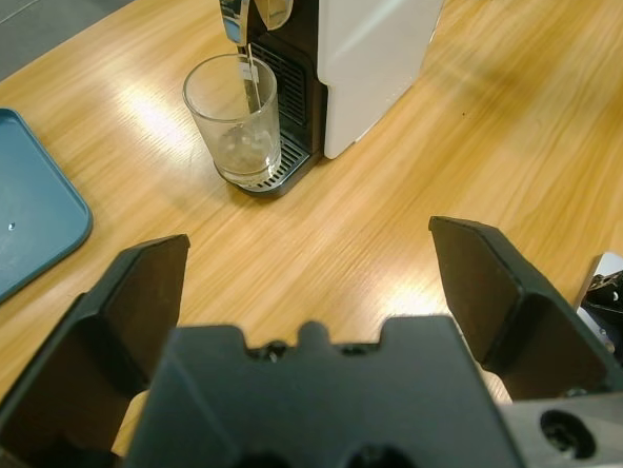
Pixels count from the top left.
**Question:** The point at (x=254, y=279) is how far from the camera?
**Answer:** 292 mm

**Question:** Which one is deeper in the image, the point at (x=540, y=30) or the point at (x=21, y=226)?
**Answer:** the point at (x=540, y=30)

**Question:** Estimate, in the real 3D scene, the distance from the point at (x=254, y=279) to the point at (x=540, y=30).
**Answer:** 549 mm

**Question:** Distance of the point at (x=38, y=434) relative to the point at (x=21, y=226)?
**Answer:** 355 mm

**Question:** The point at (x=479, y=273) — depth?
**Answer:** 89 mm

**Question:** Who's closer to the camera, the point at (x=38, y=434) or the point at (x=384, y=244)?
**Answer:** the point at (x=38, y=434)

**Question:** Measure the straight-line distance from the point at (x=384, y=244) to the point at (x=279, y=252).
**Answer:** 105 mm

**Question:** Please tell me the depth of the point at (x=279, y=252) as seen from the camera.
**Answer:** 305 mm

